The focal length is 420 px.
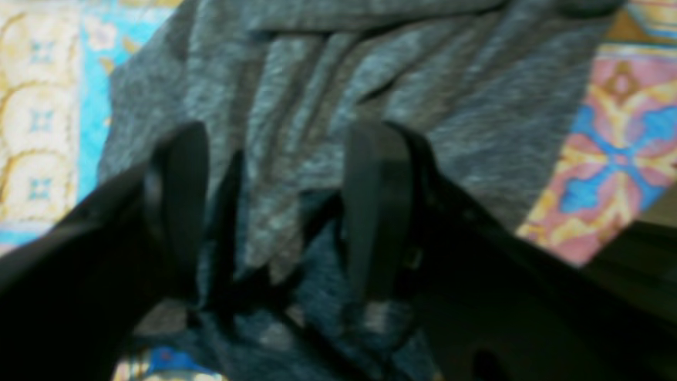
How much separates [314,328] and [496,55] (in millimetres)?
127

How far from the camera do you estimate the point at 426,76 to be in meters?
0.163

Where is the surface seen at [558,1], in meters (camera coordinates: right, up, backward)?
(0.084, 0.074, -0.170)

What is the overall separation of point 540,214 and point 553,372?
13.6 centimetres

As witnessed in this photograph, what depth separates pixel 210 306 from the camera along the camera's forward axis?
6.31 inches

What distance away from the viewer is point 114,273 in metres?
0.072

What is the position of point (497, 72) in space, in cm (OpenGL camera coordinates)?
(6.1, 4.6, -17.0)

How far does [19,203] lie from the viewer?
0.536ft

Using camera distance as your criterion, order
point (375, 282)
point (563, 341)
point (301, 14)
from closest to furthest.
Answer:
point (563, 341) < point (375, 282) < point (301, 14)

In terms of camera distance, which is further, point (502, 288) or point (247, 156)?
point (247, 156)

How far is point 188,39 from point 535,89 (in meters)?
0.136

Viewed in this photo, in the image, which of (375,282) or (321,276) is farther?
(321,276)

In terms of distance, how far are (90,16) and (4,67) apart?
0.043 m

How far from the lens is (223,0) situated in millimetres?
154

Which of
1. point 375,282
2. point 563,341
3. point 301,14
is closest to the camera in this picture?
point 563,341

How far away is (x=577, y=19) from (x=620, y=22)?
0.087ft

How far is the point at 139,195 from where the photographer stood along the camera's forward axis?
79mm

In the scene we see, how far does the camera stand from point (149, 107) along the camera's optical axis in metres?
0.159

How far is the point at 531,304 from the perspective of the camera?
0.214ft

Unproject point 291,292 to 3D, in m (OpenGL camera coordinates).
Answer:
(-0.019, -0.040, -0.165)

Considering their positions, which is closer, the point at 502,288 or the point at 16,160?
the point at 502,288

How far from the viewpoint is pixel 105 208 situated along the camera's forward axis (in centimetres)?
7.4
